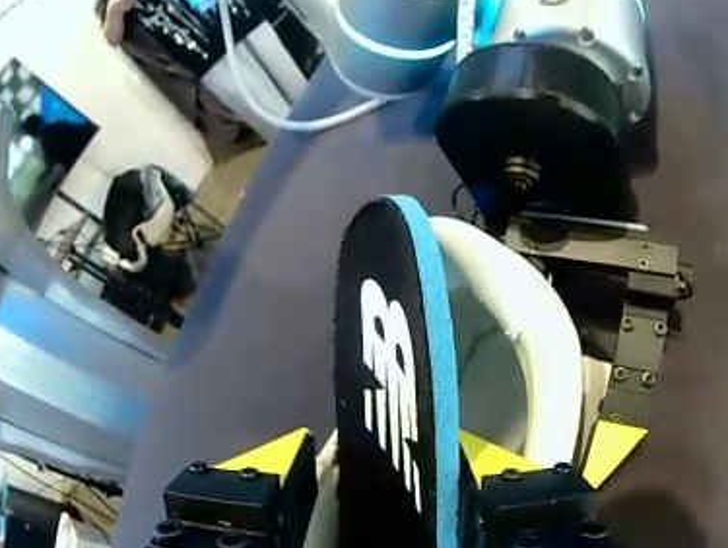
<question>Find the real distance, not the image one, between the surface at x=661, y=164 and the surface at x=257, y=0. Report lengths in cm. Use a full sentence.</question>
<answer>A straight line from the surface at x=661, y=164 to the surface at x=257, y=0 would be 165.1 centimeters long.</answer>
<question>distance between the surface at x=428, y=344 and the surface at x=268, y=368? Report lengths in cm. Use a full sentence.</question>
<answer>Measured point to point, the surface at x=428, y=344 and the surface at x=268, y=368 are 23.8 centimeters apart.</answer>
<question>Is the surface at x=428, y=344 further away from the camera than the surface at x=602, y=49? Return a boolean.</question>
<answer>False</answer>
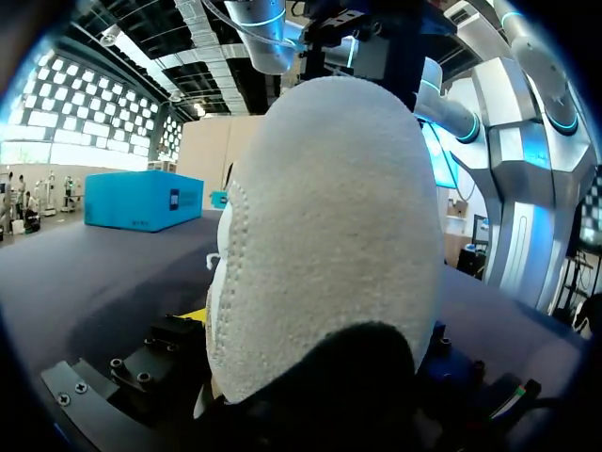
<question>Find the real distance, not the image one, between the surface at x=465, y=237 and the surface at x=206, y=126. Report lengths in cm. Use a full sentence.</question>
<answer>A straight line from the surface at x=465, y=237 to the surface at x=206, y=126 would be 383.5 centimeters long.</answer>
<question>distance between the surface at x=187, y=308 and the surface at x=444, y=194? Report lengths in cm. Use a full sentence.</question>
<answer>Measured point to point, the surface at x=187, y=308 and the surface at x=444, y=194 are 312.7 centimeters apart.</answer>
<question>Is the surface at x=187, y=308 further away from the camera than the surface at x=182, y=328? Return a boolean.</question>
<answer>True</answer>
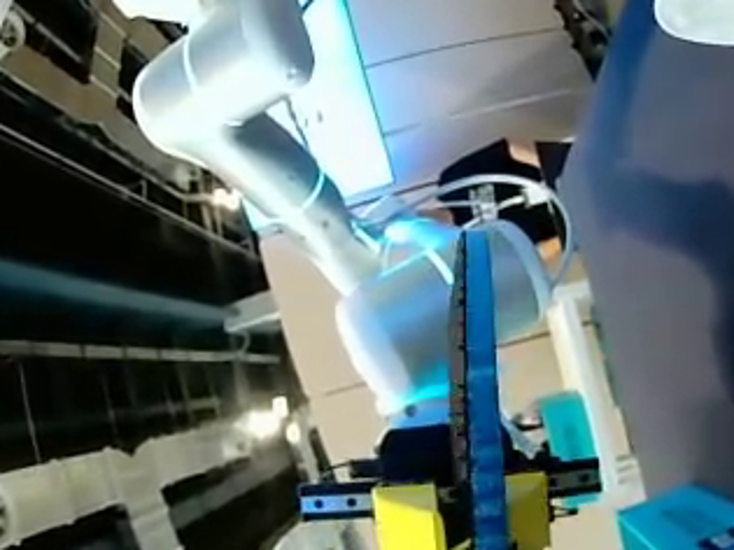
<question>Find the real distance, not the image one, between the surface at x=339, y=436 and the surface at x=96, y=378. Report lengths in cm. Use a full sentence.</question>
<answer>A straight line from the surface at x=339, y=436 to the surface at x=96, y=378 would be 344.3 centimeters long.</answer>
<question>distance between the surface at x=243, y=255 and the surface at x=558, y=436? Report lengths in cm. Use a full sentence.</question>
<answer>Measured point to point, the surface at x=243, y=255 and the surface at x=558, y=436 are 610.1 centimeters apart.</answer>
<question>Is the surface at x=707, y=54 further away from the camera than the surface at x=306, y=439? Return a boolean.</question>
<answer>False</answer>
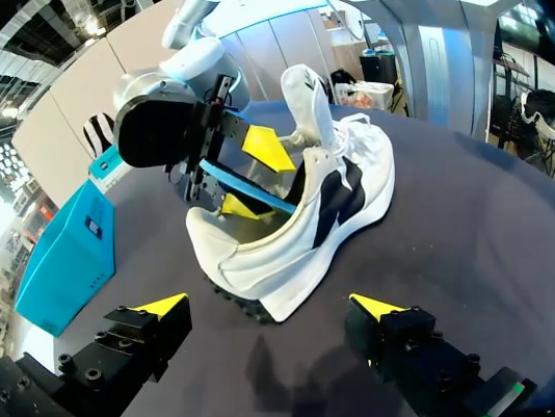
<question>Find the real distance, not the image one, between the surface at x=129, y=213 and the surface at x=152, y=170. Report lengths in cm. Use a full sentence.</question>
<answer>A straight line from the surface at x=129, y=213 to the surface at x=152, y=170 would be 22.5 centimeters long.</answer>
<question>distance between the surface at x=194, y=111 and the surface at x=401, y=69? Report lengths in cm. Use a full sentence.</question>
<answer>Measured point to point, the surface at x=194, y=111 and the surface at x=401, y=69 are 76.4 centimeters apart.</answer>
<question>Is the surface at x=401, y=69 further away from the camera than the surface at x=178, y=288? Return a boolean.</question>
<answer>True</answer>
